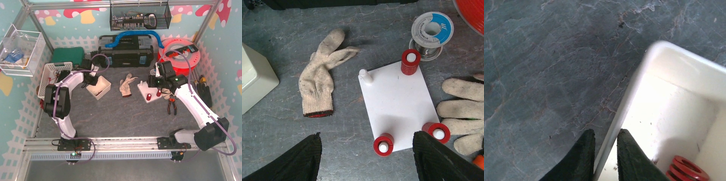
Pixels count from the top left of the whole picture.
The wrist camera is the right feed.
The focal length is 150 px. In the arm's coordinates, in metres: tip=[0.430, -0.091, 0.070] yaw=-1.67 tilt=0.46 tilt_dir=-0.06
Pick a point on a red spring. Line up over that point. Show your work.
Red spring: at (686, 169)
Where the gripper would land: (609, 125)
Error right in the image ≈ 0.070 m
Error up in the image ≈ -0.037 m
Image right, in the arm's axes = (cos(yaw), sin(yaw)) = (cos(-1.67), sin(-1.67)) = (-0.099, -0.995)
Image up, in the arm's axes = (-sin(yaw), cos(yaw)) = (0.995, -0.099)
Move = error right * image right + error up * image up = 0.070 * (-0.099, -0.995) + (-0.037) * (0.995, -0.099) = (-0.044, -0.066) m
New position = tip + move = (0.430, -0.091) + (-0.044, -0.066) = (0.386, -0.157) m
Distance to move = sqrt((-0.044)^2 + (-0.066)^2) = 0.079 m
Lined up before moving (within 0.02 m)? 0.079 >= 0.02, so no
